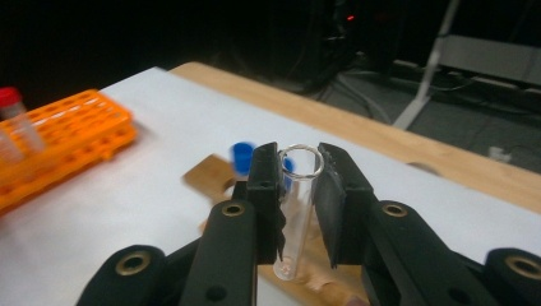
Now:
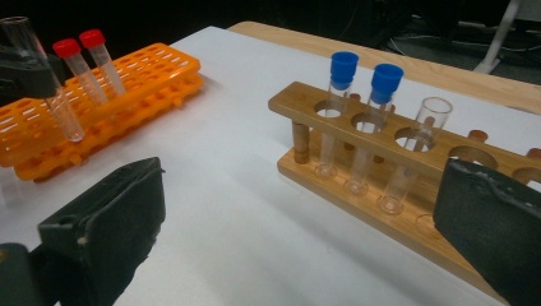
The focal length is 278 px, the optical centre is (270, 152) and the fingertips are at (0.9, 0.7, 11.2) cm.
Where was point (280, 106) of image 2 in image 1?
[192, 182]
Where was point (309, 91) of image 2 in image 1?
[221, 167]
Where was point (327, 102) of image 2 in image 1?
[234, 181]
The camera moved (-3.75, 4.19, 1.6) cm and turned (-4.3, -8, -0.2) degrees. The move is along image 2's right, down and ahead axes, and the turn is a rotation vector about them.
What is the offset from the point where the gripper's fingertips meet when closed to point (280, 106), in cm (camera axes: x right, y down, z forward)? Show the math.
Match in image 1: (192, 182)
Lens distortion: small
Without the rotation = (192, 182) rotated by (4.3, 8, 0.2) degrees = (233, 160)
Shift in y = 160 - 106 = 54 px
Pixels from centre = 160 - 152 = 8 px
Depth = (focal length × move down - pixels from centre × move ahead) / shift = (278 × 4.19 - 8 × 1.6) / 54 = (1164.82 - 12.8) / 54 = 1152.02 / 54 = 21.3 cm
Right of the camera = (x - centre x) × depth / focal length = (280 - 270) × 21.3 / 278 = 0.8 cm
Down from the camera = (y - centre y) × depth / focal length = (106 - 152) × 21.3 / 278 = -3.5 cm
From the fingertips = (right, down, depth) - fingertips = (0.8, -3.5, 21.3) - (0.9, 0.7, 11.2) = (-0.1, -4.2, 10.1) cm
Is that point where the fingertips would close? no
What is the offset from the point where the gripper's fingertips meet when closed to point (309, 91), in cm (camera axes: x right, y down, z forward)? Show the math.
Match in image 1: (221, 167)
Lens distortion: small
Without the rotation = (221, 167) rotated by (4.3, 8, 0.2) degrees = (260, 146)
Shift in y = 146 - 91 = 55 px
Pixels from centre = 146 - 152 = -6 px
Depth = (focal length × move down - pixels from centre × move ahead) / shift = (278 × 4.19 - (-6) × 1.6) / 55 = (1164.82 - (-9.6)) / 55 = 1174.42 / 55 = 21.4 cm
Right of the camera = (x - centre x) × depth / focal length = (309 - 270) × 21.4 / 278 = 3.0 cm
Down from the camera = (y - centre y) × depth / focal length = (91 - 152) × 21.4 / 278 = -4.7 cm
From the fingertips = (right, down, depth) - fingertips = (3.0, -4.7, 21.4) - (0.9, 0.7, 11.2) = (2.1, -5.4, 10.2) cm
Is that point where the fingertips would close? no
